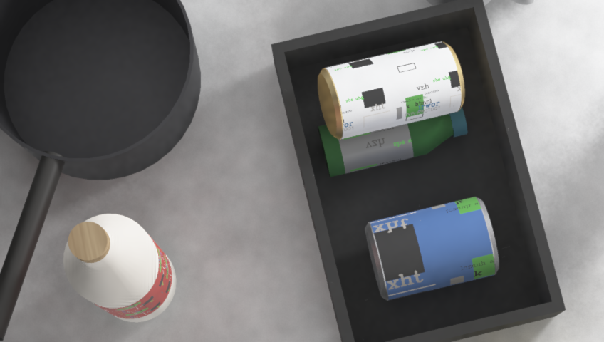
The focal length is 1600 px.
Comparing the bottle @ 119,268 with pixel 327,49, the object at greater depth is pixel 327,49.
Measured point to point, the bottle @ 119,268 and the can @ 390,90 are 1ft apart.
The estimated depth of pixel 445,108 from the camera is 5ft.
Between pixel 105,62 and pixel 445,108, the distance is 1ft.
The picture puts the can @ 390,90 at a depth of 5ft.
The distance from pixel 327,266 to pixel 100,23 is 1ft.
